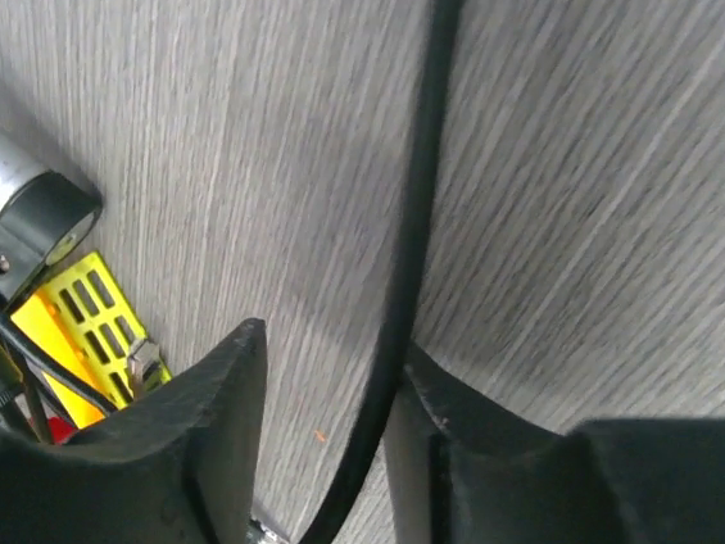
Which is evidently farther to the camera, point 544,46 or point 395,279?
point 395,279

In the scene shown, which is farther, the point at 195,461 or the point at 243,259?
the point at 243,259

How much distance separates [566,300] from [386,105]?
59 mm

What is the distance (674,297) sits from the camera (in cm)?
11.2

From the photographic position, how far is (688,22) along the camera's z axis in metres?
0.09

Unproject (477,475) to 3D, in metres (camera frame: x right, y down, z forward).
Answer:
(0.011, 0.019, 0.053)

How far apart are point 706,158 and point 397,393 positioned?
0.230ft

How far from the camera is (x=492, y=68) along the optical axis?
113 millimetres

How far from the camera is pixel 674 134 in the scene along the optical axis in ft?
0.33

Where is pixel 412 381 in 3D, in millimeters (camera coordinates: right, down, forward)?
(9, 20, 100)

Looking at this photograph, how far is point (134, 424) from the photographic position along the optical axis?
0.257ft

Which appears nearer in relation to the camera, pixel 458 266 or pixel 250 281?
pixel 458 266

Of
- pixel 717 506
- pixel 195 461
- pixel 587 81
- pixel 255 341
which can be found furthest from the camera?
pixel 255 341

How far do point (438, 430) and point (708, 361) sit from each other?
6.9cm

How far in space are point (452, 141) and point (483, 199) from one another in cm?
1.4

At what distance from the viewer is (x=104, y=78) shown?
0.577 feet

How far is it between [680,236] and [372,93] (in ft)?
0.23

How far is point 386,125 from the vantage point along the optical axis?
0.13 metres

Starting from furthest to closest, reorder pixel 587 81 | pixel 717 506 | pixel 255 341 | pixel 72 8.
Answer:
pixel 72 8 > pixel 255 341 > pixel 587 81 > pixel 717 506

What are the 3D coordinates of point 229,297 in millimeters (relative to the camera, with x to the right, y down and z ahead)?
(-45, 8, 186)

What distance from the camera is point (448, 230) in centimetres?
13.3

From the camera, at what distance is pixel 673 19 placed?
0.309 feet

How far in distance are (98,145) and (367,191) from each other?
111 millimetres
